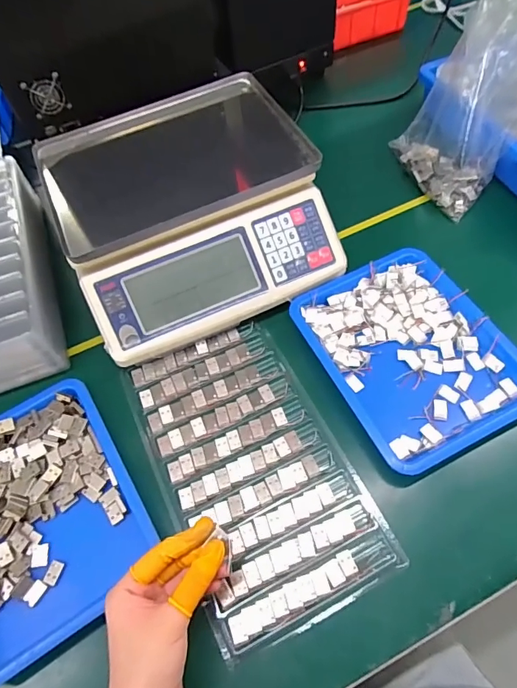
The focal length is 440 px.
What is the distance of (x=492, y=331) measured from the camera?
17.47 inches

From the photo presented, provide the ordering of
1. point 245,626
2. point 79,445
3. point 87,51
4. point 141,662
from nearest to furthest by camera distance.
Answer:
point 141,662, point 245,626, point 79,445, point 87,51

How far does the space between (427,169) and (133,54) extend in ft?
1.731

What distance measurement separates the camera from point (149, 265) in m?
0.467

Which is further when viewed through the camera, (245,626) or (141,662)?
(245,626)

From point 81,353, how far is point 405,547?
0.389 meters

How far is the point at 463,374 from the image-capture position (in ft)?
1.464

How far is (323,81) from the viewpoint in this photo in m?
0.752

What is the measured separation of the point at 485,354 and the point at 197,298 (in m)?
0.305

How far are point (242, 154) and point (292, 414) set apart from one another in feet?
1.733

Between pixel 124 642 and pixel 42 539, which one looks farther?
pixel 42 539

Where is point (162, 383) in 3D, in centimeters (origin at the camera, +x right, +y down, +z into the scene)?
(-10.2, 4.2, 46.8)

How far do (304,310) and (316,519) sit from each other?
214mm

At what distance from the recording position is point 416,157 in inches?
24.15

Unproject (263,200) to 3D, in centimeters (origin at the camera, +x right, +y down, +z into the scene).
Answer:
(0.5, -15.5, 47.7)

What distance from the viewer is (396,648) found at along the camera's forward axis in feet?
1.117

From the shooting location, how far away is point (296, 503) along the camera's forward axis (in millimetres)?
396

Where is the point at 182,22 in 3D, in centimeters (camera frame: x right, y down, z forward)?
(-13.6, -57.6, 79.3)

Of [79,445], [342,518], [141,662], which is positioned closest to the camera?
[141,662]

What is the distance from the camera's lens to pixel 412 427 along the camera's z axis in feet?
1.389

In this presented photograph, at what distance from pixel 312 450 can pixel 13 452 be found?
0.947 ft

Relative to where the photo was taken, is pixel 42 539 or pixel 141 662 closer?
pixel 141 662

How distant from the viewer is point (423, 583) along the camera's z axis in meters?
0.366
